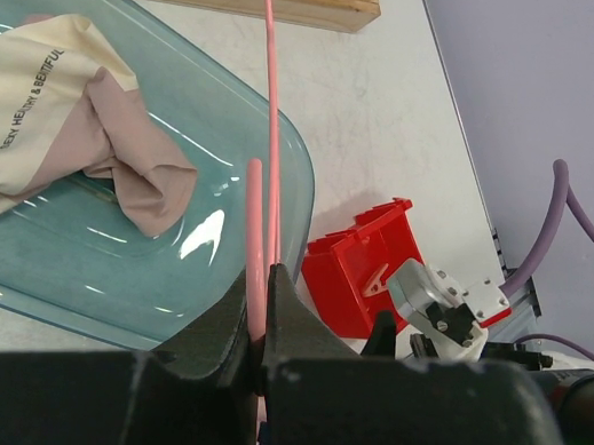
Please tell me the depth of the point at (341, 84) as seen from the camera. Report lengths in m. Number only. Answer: 0.605
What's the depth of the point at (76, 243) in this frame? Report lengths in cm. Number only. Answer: 37.2
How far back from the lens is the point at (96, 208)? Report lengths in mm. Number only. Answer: 386
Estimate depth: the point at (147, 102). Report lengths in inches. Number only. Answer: 16.7
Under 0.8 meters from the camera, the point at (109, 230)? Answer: Yes
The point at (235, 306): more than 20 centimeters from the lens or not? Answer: No
